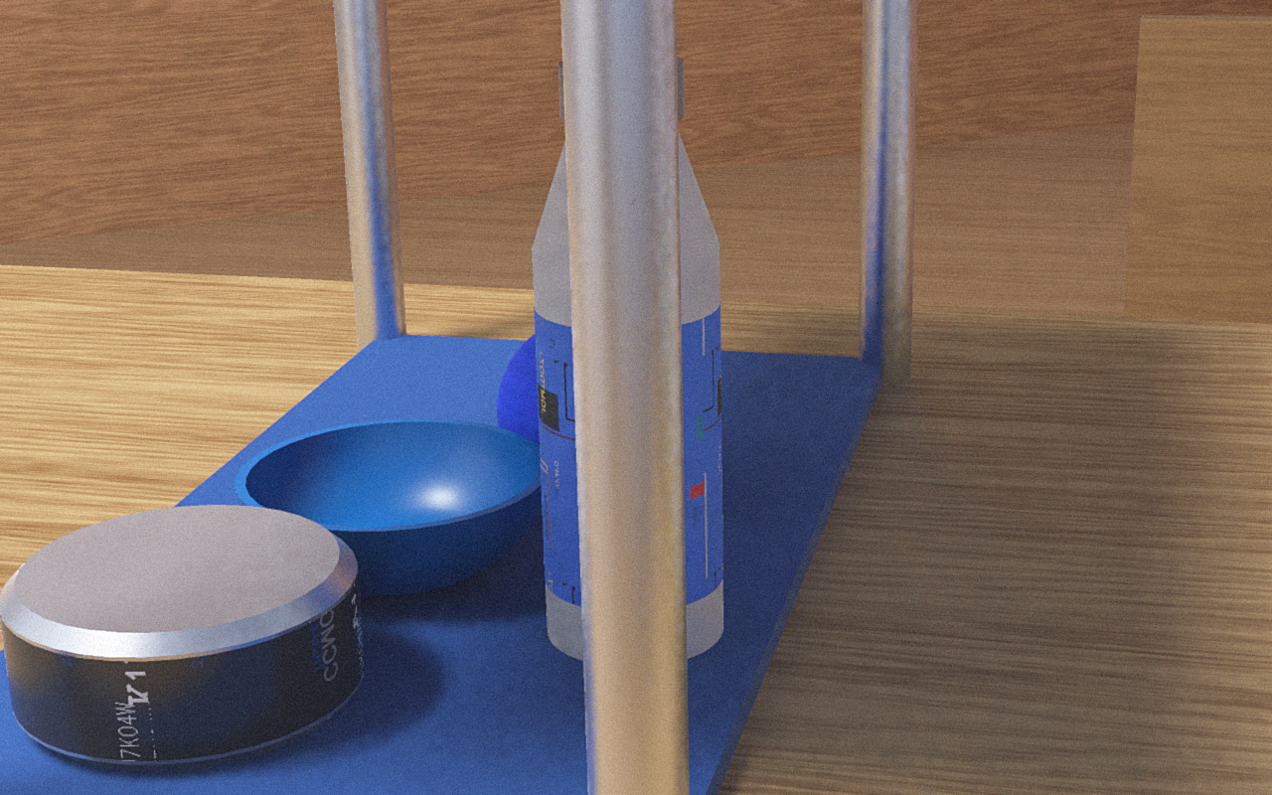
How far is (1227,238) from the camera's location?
2800 mm

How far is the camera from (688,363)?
49.6cm

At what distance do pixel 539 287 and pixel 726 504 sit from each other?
14.3cm

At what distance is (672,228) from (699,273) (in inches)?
5.63

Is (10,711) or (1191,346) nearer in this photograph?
(10,711)

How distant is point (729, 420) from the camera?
69.0cm

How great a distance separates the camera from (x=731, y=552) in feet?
1.92

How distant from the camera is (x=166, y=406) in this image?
74.0 centimetres

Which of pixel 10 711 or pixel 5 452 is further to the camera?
pixel 5 452

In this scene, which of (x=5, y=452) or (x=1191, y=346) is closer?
(x=5, y=452)

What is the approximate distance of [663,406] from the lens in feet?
1.17

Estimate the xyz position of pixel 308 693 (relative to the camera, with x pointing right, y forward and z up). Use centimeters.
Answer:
(-7.6, 47.9, -6.9)

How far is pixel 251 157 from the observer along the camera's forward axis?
381.9 cm

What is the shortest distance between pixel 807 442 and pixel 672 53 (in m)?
0.34

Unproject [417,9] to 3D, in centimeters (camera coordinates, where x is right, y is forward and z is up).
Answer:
(-40.8, 384.8, 72.6)

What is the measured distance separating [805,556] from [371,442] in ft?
0.43

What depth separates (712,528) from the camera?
517mm
